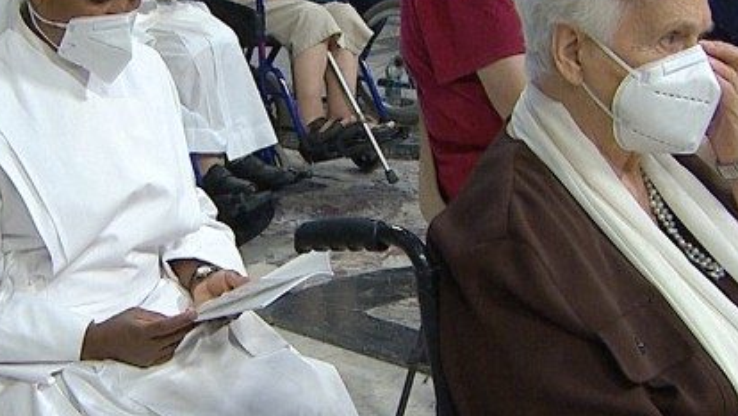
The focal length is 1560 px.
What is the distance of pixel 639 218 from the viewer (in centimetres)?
205

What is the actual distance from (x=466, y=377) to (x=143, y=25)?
3825 mm

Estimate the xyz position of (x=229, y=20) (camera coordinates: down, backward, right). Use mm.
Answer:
(-729, -6049, -545)

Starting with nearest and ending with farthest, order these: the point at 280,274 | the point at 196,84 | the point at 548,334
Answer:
the point at 548,334 → the point at 280,274 → the point at 196,84

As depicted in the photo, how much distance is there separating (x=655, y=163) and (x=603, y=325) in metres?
0.41

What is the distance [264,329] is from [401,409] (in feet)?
3.59

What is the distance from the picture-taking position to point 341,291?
478 centimetres

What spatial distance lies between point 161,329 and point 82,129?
0.38 metres

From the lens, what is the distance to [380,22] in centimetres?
701

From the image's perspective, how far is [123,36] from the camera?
8.43 feet

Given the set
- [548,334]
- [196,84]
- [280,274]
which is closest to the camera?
[548,334]

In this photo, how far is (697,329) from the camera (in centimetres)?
199

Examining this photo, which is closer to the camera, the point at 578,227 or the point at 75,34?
the point at 578,227

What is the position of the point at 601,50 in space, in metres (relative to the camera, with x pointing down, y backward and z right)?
(-0.21, -2.09, 0.31)

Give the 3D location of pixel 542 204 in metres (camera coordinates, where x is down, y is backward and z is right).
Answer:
(0.00, -1.98, 0.22)

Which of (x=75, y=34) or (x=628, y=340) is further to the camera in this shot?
(x=75, y=34)

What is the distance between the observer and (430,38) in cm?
337

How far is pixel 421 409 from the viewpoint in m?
3.86

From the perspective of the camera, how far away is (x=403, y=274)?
4893 millimetres

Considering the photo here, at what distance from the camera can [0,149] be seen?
2.45 metres

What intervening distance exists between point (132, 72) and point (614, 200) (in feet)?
3.36

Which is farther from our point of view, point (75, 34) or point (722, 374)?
point (75, 34)

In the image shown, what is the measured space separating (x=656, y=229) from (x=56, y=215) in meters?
0.98
